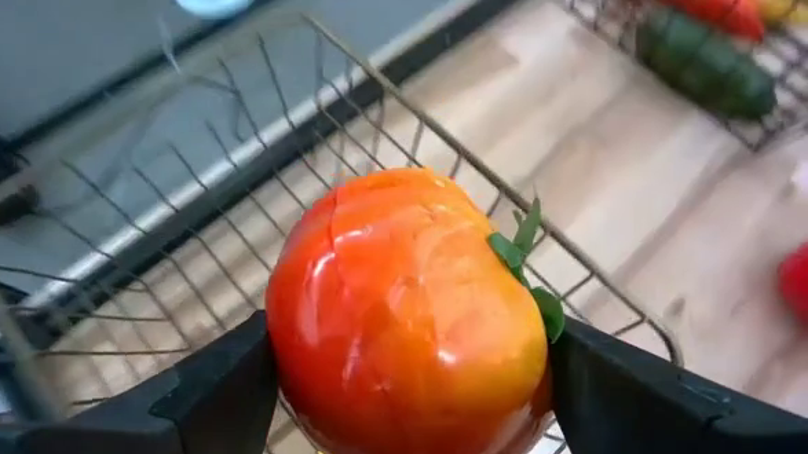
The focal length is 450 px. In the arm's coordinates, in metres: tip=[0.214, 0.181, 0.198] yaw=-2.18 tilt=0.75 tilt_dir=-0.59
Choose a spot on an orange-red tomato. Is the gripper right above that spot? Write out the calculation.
Orange-red tomato: at (408, 328)
Where the gripper would land: (412, 329)
Gap right in the image ≈ -0.003 m
Gap up in the image ≈ -0.007 m
Image right, in the arm's axes = (cos(yaw), sin(yaw)) = (cos(-2.18), sin(-2.18)) = (-0.572, -0.820)
Image up, in the arm's axes = (-sin(yaw), cos(yaw)) = (0.820, -0.572)
Move = gap right * image right + gap up * image up = -0.003 * (-0.572, -0.820) + (-0.007) * (0.820, -0.572) = (-0.004, 0.006) m
Goal = tip + move = (0.214, 0.181) + (-0.004, 0.006) = (0.210, 0.187) m
Distance to move = sqrt((-0.004)^2 + 0.006^2) = 0.007 m
Lined up (within 0.02 m)? 0.007 < 0.02, so yes
